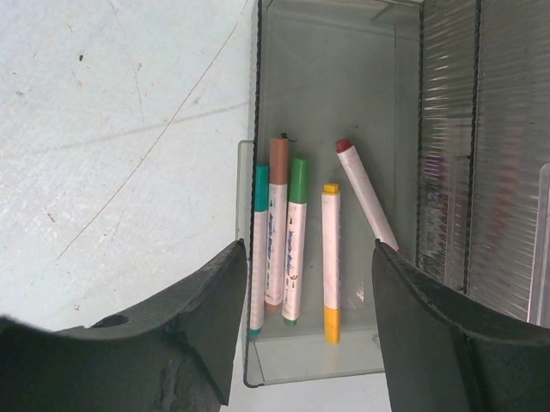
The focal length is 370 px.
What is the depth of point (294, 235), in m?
0.257
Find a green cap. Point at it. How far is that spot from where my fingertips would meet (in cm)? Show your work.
Where the fingertips would meet: at (309, 248), depth ≈ 14.9 cm
Green cap: at (298, 173), depth ≈ 25.0 cm
Ahead = object depth - fingertip depth = 25.0 - 14.9 = 10.1 cm
Right of the fingertips ≈ -0.8 cm
Down from the fingertips ≈ -3.9 cm
Straight-line distance = √(ahead² + right² + down²) = √(10.1² + (-0.8)² + (-3.9)²) = 10.9 cm
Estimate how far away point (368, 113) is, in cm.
27.0
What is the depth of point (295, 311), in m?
0.270
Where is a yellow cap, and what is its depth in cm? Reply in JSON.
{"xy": [332, 313], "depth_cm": 28.5}
